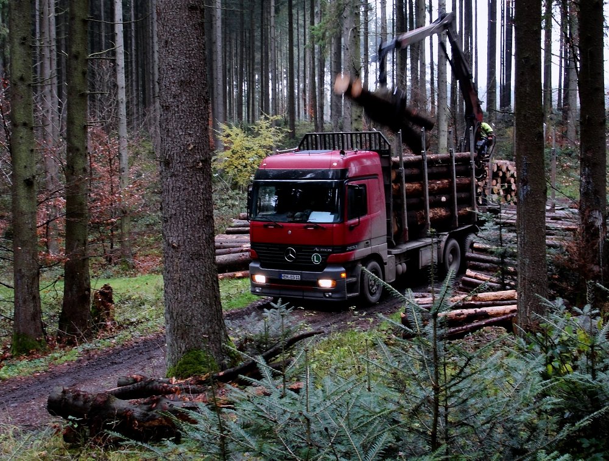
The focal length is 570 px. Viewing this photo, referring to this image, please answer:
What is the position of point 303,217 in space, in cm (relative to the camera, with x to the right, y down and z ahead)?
(-2, -26, 1176)

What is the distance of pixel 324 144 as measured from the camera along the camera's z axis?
13789 millimetres

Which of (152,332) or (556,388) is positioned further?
(152,332)

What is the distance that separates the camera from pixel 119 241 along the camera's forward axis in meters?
18.2

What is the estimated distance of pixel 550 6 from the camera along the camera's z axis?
9.59 metres

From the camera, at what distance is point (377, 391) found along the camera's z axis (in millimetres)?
3229

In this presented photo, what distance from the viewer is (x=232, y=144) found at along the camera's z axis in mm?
26328

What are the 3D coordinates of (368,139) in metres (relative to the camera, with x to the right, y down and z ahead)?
(1.56, -2.22, 14.01)

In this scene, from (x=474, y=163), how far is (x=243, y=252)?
7.11 metres

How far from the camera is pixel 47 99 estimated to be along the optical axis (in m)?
21.2

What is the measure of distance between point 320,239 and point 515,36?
5888 mm

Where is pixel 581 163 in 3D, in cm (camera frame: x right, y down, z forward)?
(410, -100, 846)

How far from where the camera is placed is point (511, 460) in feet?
9.27

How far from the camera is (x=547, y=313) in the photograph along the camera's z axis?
251 inches

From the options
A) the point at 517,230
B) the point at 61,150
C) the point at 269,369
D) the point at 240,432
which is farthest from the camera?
the point at 61,150

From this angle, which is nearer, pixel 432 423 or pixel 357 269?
pixel 432 423

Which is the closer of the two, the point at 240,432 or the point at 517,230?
the point at 240,432

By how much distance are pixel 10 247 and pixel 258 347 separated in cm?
1288

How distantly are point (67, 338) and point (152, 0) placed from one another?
81.7 feet

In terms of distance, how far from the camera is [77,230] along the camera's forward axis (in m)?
11.0

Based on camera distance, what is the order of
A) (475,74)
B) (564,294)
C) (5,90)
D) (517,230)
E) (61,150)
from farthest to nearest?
(475,74) > (61,150) > (5,90) > (564,294) > (517,230)

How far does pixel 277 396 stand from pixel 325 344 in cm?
630

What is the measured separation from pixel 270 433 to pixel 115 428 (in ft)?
9.66
